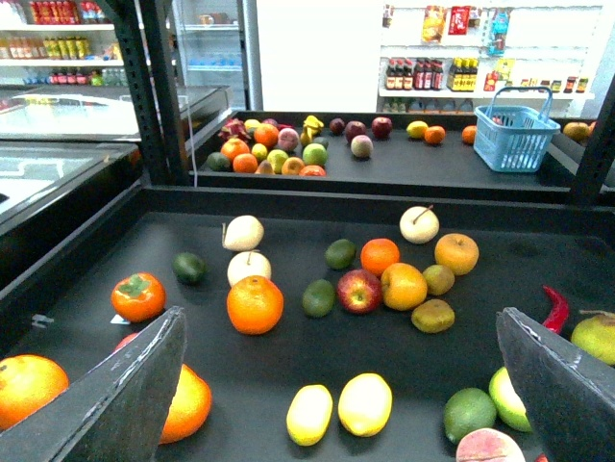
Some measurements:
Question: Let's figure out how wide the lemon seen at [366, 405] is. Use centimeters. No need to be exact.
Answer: About 7 cm.

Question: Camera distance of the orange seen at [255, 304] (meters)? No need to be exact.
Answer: About 0.63 m.

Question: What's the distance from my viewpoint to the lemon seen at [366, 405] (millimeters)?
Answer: About 498 mm.

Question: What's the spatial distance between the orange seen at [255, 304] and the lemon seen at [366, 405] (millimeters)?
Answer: About 236 mm.

